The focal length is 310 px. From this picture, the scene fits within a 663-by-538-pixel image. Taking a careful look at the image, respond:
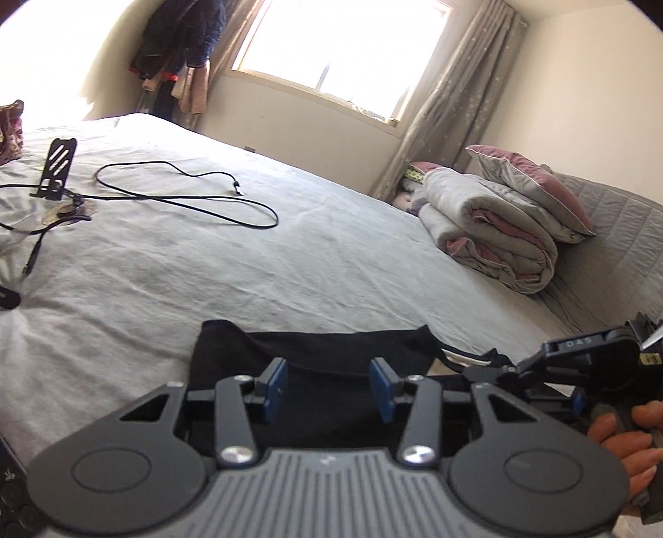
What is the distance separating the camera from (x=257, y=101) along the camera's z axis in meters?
1.929

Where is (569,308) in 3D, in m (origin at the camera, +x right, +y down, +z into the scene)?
(0.885, 0.061, 0.871)

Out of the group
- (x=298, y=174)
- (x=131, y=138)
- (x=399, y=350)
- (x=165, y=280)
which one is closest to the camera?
(x=165, y=280)

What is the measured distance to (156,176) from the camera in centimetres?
52.3

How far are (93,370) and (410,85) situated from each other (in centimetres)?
259.0

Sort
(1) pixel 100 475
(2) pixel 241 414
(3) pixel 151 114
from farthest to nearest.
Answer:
(3) pixel 151 114, (2) pixel 241 414, (1) pixel 100 475

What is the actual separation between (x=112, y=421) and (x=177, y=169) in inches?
27.31

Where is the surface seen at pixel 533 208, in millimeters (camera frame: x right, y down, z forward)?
(710, -286, 862)

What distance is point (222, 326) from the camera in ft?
0.806

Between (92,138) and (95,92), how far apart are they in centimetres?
121.3

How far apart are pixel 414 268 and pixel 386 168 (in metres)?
1.806

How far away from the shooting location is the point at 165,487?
45 mm

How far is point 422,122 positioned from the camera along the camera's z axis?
1.892 m

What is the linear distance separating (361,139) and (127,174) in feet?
6.497

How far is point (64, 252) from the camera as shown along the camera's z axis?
8.98 inches

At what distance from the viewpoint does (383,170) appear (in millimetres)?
2216

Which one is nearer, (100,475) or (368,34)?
(100,475)

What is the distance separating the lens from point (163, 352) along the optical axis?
7.99 inches

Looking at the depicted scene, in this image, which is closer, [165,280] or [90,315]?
[90,315]

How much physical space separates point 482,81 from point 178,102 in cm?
228.8

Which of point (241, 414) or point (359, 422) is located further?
point (359, 422)

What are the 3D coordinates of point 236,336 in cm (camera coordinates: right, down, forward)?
(-7.3, 3.6, 24.2)

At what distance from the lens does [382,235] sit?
0.796 metres
